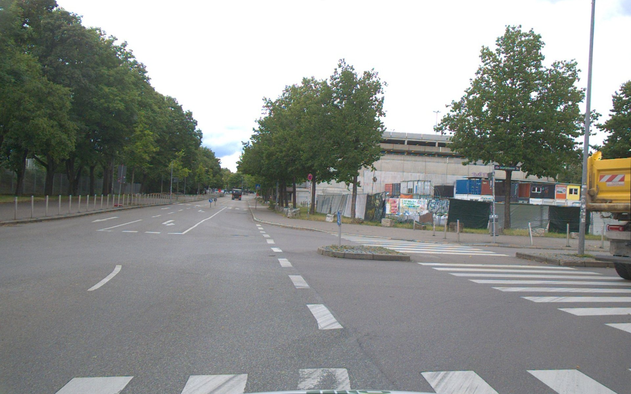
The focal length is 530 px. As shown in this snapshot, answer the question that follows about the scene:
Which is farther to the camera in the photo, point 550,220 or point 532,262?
point 550,220

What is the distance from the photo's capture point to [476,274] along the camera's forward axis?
1158 cm

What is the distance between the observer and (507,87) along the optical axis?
28959 mm

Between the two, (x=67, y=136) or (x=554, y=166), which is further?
(x=67, y=136)

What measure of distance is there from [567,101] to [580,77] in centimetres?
145

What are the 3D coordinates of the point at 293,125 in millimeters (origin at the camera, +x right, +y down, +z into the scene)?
(-2537, -6054, 49411)

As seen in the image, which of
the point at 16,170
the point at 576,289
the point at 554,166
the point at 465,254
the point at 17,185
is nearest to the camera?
the point at 576,289

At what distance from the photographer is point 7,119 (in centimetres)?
3481

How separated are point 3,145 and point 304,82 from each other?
74.4 ft

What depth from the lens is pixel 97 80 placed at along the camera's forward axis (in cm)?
4851

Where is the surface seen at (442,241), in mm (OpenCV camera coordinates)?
(5205, 1934, 22645)

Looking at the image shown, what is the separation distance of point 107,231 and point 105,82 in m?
28.7

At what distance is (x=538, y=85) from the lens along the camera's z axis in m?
28.9

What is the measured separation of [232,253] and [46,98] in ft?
89.4

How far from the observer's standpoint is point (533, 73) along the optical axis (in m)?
29.8

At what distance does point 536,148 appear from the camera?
3043 centimetres

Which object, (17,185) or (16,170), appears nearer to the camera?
(16,170)

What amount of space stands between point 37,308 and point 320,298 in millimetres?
3926

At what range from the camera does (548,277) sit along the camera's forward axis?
37.7 ft

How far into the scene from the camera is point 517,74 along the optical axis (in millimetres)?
30787

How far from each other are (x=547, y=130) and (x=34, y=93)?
104 feet

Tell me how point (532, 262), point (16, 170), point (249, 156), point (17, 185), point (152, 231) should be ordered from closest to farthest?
point (532, 262)
point (152, 231)
point (16, 170)
point (17, 185)
point (249, 156)

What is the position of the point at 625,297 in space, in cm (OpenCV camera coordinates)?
(513, 167, 892)
